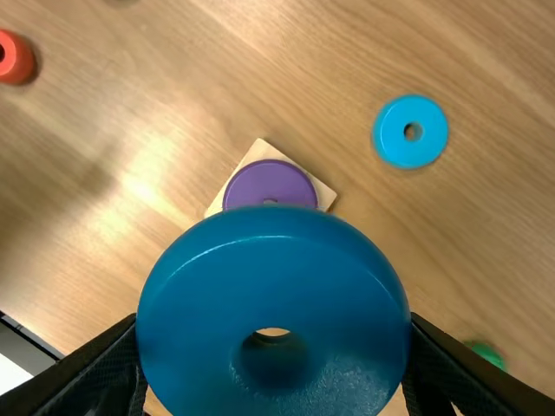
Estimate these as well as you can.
Q1. How far away from the viewer does the point at (x=184, y=377) sit? Tell me briefly.
A1. It's 74 millimeters away.

Q2. Can you see whether the point at (x=179, y=350) or the point at (x=85, y=70) is farther from the camera? Tell me briefly.
A2. The point at (x=85, y=70), it's more distant.

Q3. What's the depth to the point at (x=303, y=337)? Tell me briefly.
A3. The depth is 71 millimeters.

Q4. For this image, determine the depth of the point at (x=186, y=45). Tell me briefly.
A4. Around 292 millimeters.

Q5. Can you tell how far the point at (x=96, y=127) is from the camera? Tell me briefly.
A5. Roughly 301 millimeters from the viewpoint.

Q6. What's the camera's distance to the point at (x=202, y=341)? Tell me briefly.
A6. Roughly 71 millimeters.

Q7. how far apart the point at (x=85, y=70) and the point at (x=303, y=337)
Tell me briefly.
A7. ~320 millimeters

